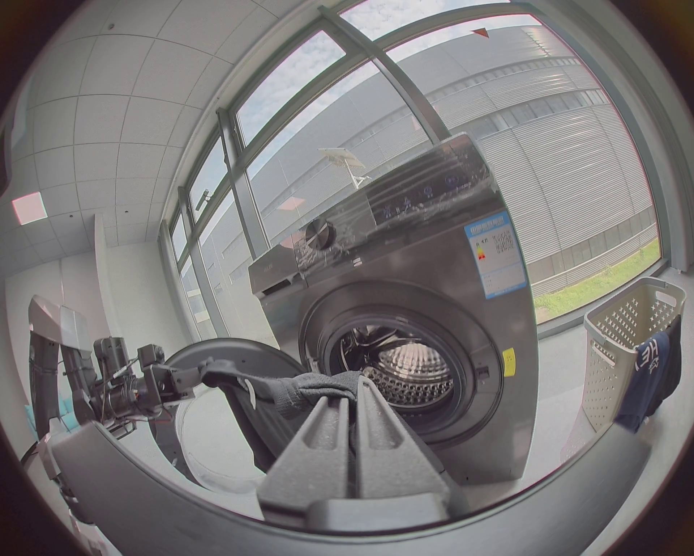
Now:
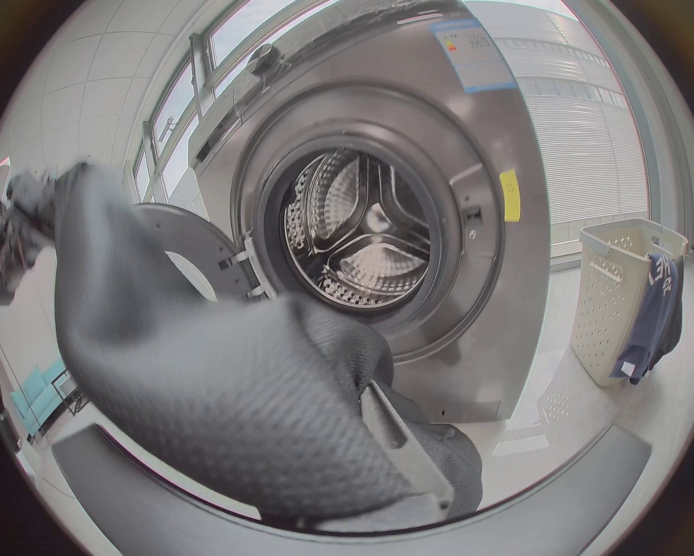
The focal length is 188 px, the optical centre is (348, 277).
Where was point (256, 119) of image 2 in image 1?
[319, 289]
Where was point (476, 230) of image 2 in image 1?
[485, 380]
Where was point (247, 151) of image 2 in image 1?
[311, 308]
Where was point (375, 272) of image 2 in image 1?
[410, 365]
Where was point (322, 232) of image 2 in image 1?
[363, 332]
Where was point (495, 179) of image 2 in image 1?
[499, 352]
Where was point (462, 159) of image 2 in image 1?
[477, 340]
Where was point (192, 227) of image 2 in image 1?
[271, 362]
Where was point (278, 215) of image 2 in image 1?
[337, 348]
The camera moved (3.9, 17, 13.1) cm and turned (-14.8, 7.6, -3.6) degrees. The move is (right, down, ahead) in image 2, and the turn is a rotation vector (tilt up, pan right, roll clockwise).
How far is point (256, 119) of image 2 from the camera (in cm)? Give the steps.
Match in image 1: (319, 289)
Lens distortion: too large to triangulate
Depth ≈ 22.3 cm
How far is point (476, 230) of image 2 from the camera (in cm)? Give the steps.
Match in image 1: (485, 380)
Lens distortion: too large to triangulate
Depth ≈ 18.9 cm
